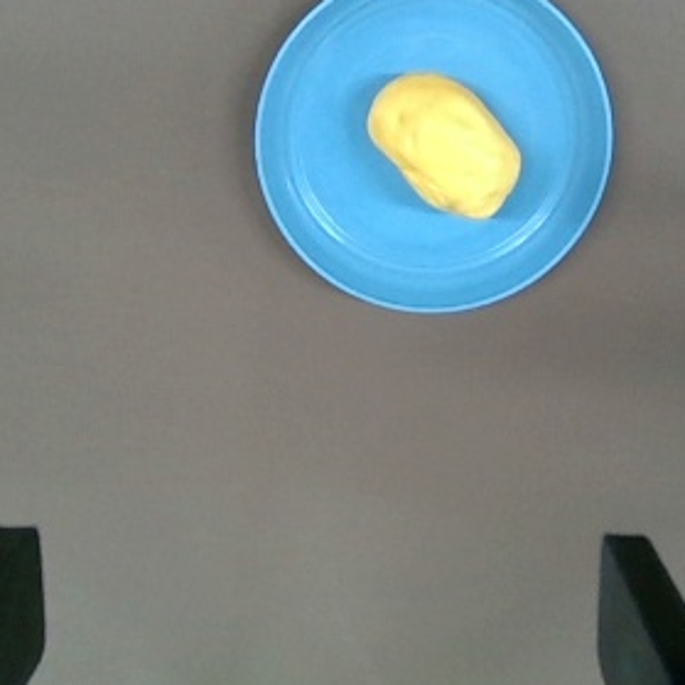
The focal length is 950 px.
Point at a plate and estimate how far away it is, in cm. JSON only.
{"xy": [470, 23], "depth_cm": 52.7}
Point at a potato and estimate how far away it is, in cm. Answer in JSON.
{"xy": [430, 126], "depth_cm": 49.8}
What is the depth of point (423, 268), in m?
0.56
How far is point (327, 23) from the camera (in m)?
0.52
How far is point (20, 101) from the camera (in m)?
0.55
